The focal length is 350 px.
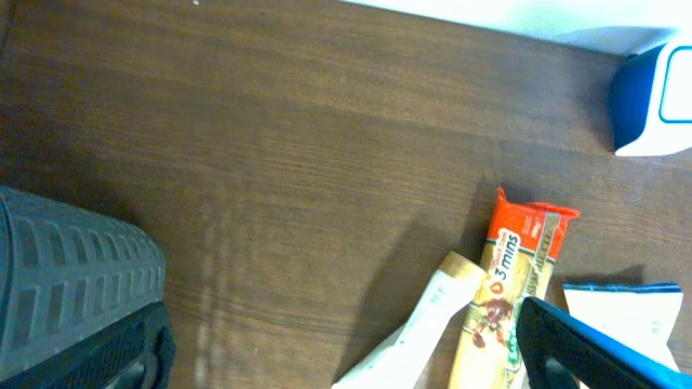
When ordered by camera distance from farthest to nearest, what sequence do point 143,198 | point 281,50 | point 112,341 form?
1. point 281,50
2. point 143,198
3. point 112,341

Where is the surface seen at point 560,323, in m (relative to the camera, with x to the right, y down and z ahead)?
(0.049, 0.029, 0.080)

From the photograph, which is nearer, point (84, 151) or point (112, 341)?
point (112, 341)

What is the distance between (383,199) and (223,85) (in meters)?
0.243

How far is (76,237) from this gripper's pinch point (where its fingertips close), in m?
0.234

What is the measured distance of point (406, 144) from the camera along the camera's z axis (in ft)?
1.457

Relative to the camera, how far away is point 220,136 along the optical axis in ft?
1.399

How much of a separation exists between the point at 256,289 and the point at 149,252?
0.120 metres

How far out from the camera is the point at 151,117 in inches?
16.65

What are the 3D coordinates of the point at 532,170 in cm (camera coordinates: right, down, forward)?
(24.0, -3.3, 45.4)

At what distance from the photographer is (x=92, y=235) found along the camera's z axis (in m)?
0.260

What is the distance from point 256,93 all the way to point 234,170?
10.1 cm

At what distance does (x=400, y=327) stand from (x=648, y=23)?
47.2cm

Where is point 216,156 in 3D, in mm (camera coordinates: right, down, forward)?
(-158, -47, 423)

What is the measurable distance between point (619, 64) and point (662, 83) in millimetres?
101

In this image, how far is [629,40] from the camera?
0.455 meters

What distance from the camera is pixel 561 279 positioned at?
0.438m

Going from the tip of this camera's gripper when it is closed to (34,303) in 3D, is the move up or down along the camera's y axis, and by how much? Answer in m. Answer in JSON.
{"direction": "down", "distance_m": 0.026}

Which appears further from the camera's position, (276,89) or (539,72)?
(539,72)

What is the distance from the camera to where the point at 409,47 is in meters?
0.462

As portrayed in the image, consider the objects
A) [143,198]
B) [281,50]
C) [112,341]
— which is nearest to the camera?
[112,341]

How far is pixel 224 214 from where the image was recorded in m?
0.415

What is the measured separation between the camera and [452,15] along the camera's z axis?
0.464m

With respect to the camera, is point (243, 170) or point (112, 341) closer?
point (112, 341)

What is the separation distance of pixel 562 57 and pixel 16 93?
69.6 cm

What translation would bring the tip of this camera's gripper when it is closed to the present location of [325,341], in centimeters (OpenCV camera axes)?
(-2.4, 13.6, 31.0)

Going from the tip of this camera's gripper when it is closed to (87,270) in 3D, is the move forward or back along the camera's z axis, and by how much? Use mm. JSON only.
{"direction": "forward", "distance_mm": 146}
